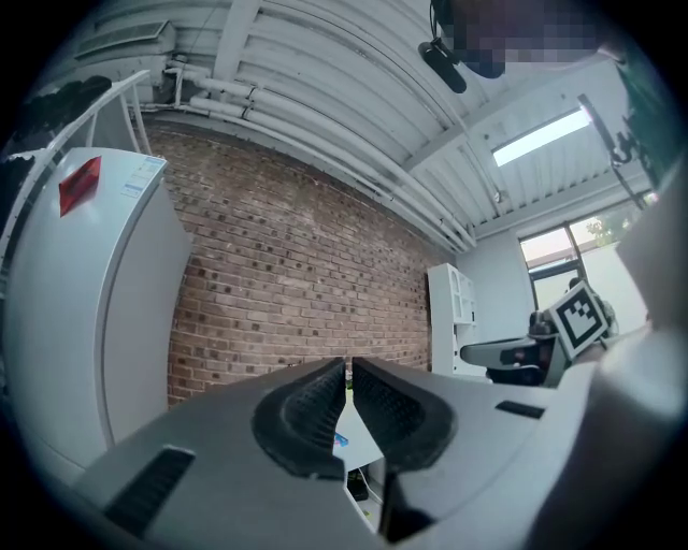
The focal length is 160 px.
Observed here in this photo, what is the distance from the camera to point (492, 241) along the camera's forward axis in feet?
7.135

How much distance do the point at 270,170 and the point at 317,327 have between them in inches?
49.08

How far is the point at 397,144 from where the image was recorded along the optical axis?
54.88 inches

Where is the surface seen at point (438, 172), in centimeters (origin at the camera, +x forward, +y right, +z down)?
(163.1, 112.8, -125.3)

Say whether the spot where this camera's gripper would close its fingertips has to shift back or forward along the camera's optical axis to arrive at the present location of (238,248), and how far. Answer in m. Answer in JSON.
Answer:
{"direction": "forward", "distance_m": 0.742}

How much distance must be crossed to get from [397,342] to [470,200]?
2.306 m

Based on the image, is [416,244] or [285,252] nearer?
[285,252]

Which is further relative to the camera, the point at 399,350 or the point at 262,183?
the point at 399,350

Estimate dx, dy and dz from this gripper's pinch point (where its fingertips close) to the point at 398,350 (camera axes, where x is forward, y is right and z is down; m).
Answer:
(1.233, 0.465, 0.639)

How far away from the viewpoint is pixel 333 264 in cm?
119.8

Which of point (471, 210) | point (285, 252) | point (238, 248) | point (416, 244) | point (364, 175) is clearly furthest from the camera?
point (471, 210)

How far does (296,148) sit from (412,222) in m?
1.648

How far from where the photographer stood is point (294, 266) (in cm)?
102.4

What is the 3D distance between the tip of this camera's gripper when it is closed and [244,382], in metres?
0.075

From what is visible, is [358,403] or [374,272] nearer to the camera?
[358,403]

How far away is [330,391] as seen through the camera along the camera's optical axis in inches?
3.29

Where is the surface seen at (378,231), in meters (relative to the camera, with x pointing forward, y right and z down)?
(1.598, 0.337, -0.438)

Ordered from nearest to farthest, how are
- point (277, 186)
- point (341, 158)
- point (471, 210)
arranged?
point (277, 186)
point (341, 158)
point (471, 210)

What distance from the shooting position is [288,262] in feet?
3.311

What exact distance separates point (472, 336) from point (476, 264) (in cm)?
130.9

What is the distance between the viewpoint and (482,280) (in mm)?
2218

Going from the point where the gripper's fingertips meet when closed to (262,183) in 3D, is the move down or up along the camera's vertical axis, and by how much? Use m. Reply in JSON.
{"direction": "up", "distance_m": 0.731}

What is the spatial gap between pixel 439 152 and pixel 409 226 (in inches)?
37.54

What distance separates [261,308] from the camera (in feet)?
2.797

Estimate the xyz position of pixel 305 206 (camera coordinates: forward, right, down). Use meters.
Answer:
(1.188, -0.313, -0.529)

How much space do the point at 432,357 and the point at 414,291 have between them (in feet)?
2.435

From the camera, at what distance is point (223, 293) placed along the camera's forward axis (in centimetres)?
75.4
